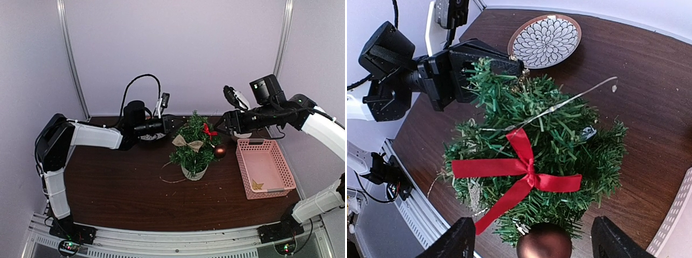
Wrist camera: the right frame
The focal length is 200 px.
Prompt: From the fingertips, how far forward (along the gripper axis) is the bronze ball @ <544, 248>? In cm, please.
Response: 1.9 cm

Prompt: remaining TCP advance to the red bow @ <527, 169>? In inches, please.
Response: 2.1 in

